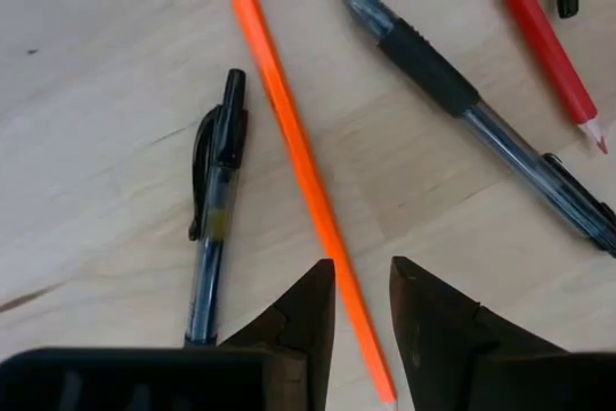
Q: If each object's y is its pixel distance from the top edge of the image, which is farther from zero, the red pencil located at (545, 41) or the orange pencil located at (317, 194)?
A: the orange pencil
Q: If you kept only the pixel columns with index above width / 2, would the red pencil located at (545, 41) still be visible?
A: yes
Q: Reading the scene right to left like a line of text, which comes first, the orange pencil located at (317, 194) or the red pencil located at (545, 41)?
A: the red pencil
